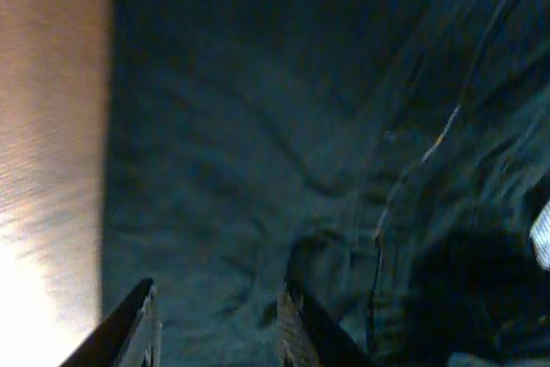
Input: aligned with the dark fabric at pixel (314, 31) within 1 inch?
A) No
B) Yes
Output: A)
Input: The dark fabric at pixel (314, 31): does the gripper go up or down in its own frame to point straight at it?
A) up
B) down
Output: A)
